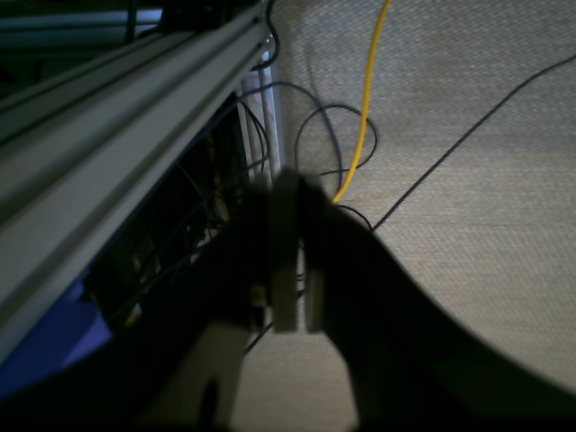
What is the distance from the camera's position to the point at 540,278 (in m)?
0.665

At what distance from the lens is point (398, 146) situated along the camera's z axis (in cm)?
57.7

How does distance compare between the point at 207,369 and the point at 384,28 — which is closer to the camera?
the point at 207,369

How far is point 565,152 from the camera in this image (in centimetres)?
55.1

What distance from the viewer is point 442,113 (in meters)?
0.546

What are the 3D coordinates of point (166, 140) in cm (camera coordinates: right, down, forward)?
(-7.5, -4.7, 23.5)

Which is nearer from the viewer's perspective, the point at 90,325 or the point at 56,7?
the point at 90,325

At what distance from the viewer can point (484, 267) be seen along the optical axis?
0.668 metres

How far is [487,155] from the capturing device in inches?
22.33

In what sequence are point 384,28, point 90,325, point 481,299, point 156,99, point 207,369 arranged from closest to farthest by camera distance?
point 207,369
point 90,325
point 156,99
point 384,28
point 481,299

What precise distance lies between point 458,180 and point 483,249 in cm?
14.9

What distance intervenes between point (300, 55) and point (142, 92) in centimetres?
37.0

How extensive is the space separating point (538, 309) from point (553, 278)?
0.075m

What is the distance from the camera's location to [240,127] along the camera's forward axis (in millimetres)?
546

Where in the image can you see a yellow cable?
(366, 91)

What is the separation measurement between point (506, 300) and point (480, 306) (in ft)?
0.156

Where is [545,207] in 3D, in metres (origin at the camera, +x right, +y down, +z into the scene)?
(0.419, -0.014, 0.596)

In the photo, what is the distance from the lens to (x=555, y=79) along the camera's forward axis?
0.505 meters
